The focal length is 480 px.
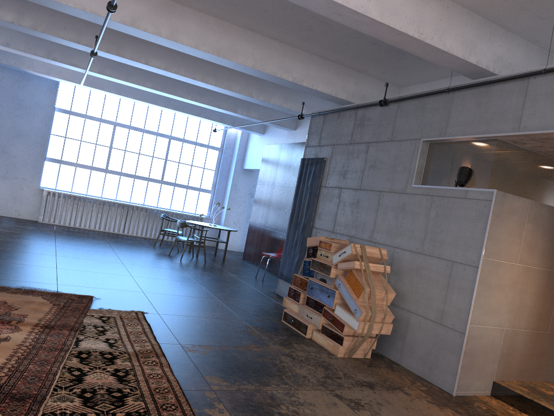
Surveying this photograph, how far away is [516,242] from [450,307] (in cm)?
98

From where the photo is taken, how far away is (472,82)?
5388 mm

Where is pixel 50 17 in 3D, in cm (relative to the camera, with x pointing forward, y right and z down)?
(736, -380, -308)

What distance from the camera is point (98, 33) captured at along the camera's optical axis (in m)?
7.68

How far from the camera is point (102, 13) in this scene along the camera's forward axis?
238 inches

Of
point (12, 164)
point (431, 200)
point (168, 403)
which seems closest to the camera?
point (168, 403)

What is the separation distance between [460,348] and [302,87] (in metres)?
4.56

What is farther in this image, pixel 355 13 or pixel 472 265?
pixel 472 265

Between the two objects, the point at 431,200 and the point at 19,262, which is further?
the point at 19,262

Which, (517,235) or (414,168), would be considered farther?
(414,168)

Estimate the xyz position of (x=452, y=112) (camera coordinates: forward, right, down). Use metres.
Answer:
(5.59, 1.81, -1.24)

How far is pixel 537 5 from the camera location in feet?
15.4

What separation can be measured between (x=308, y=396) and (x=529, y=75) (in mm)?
3644

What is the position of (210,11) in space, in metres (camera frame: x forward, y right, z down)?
(6.48, -1.17, -2.80)

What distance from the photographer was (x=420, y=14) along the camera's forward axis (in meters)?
4.78

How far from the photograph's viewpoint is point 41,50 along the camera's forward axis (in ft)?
29.7

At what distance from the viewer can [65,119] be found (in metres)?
12.6

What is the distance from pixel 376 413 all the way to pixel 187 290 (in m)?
4.25

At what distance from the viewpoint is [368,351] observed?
5567 mm

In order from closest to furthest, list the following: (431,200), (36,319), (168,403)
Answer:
(168,403), (36,319), (431,200)

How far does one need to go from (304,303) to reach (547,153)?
11.6 feet

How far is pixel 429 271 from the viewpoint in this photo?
5.48 m

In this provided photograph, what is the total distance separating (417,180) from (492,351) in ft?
7.11
